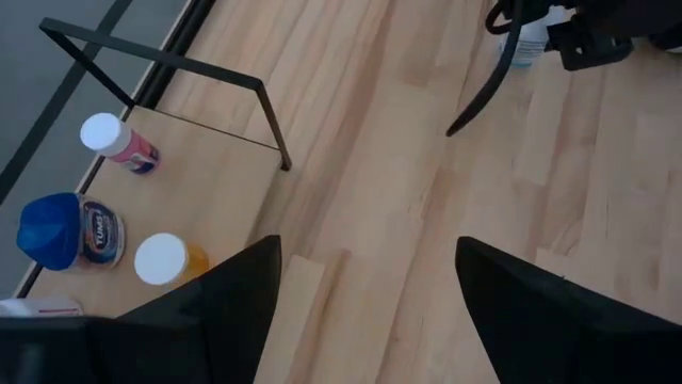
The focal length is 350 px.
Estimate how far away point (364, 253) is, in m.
0.414
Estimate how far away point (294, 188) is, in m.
0.437
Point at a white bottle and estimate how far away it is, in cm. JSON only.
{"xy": [50, 307], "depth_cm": 31.8}
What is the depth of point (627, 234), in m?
0.418
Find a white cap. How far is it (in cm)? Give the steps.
Position in the image: (162, 256)
Opposite edges: (134, 259), (188, 259)
Apparent span = 188 - 134 = 54 px
True span: about 4.7 cm
Distance from the camera = focal length * true span / apparent span = 350 * 4.7 / 54 = 30.5 cm
